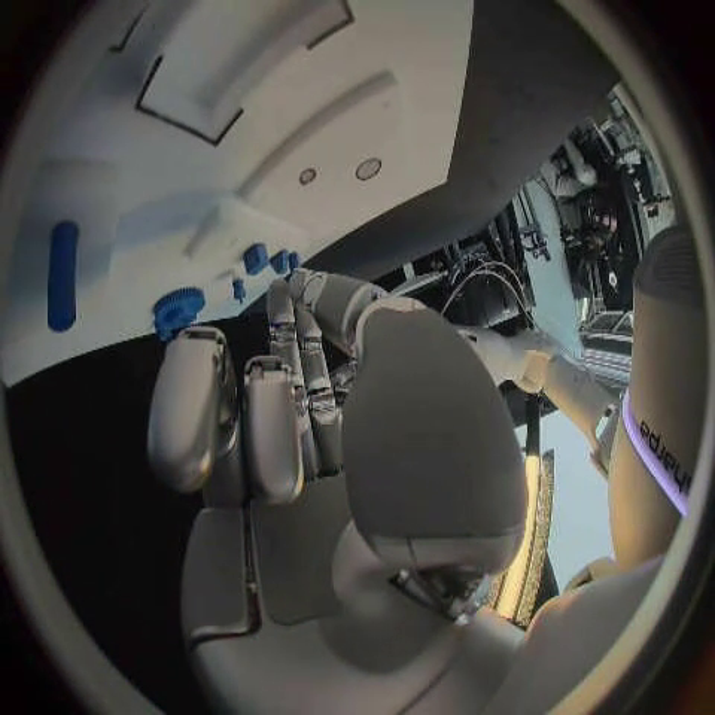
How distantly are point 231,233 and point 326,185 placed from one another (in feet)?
0.275

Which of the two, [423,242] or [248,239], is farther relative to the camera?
[423,242]

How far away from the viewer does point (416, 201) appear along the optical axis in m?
0.231

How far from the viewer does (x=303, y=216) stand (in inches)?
6.53

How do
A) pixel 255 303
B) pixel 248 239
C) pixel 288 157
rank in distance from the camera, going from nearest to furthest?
pixel 288 157, pixel 248 239, pixel 255 303

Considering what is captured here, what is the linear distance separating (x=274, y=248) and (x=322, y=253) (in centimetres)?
10.4

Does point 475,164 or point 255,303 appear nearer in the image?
point 475,164

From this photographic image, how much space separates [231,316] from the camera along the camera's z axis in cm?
33.9

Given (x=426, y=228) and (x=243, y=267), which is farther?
(x=426, y=228)

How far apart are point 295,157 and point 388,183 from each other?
106 mm

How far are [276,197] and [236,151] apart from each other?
4.9 cm

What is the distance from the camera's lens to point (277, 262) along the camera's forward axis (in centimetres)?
20.1

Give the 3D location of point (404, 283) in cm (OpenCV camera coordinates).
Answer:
(41.6, -46.1, 154.7)

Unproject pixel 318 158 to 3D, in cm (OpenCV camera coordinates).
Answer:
(-2.3, -10.3, 10.6)

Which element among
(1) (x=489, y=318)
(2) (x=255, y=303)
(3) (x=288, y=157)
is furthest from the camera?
(1) (x=489, y=318)

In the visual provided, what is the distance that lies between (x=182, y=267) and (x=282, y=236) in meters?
0.099

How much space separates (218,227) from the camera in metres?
0.121

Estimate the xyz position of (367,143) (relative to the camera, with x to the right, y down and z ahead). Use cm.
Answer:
(1.0, -11.7, 10.9)

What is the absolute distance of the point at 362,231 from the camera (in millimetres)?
270

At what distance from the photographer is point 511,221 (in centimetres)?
42.0

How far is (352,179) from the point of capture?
5.58 inches

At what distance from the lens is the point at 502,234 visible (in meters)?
0.433

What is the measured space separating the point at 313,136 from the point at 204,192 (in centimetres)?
7.2
